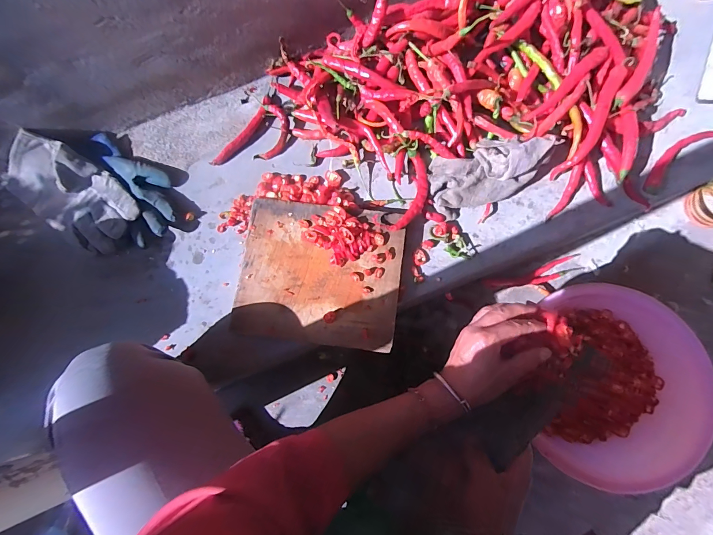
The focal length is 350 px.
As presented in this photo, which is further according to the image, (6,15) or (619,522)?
(619,522)

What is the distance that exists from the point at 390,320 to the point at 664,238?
0.70 metres

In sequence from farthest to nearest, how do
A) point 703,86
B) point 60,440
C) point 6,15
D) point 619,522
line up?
point 619,522
point 703,86
point 6,15
point 60,440

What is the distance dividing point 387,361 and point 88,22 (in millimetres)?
737

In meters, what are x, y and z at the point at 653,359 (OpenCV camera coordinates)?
(0.565, 0.175, 0.667)

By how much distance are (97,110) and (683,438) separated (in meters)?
1.12

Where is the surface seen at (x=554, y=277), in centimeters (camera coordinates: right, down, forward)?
(43.9, 2.1, 77.7)

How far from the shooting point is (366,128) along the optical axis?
1.829 ft

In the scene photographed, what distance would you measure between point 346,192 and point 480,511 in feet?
1.47

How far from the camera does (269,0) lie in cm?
51.6

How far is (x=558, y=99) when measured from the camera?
0.54m

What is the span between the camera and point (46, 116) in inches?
21.65

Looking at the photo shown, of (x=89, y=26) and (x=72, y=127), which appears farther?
(x=72, y=127)

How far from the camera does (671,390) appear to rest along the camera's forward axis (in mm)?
640

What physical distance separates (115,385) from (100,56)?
0.47 meters

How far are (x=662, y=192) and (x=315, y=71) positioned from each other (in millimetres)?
604

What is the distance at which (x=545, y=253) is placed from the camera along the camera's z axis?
78.9 cm

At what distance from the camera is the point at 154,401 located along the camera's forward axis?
0.43m

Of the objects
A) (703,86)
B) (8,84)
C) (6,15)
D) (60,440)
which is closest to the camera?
(60,440)

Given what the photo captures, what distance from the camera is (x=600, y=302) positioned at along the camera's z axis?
0.67 meters

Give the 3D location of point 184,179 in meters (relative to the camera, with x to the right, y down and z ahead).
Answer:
(-0.290, -0.150, 0.593)

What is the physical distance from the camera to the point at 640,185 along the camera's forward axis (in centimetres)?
55.4

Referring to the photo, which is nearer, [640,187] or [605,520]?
[640,187]
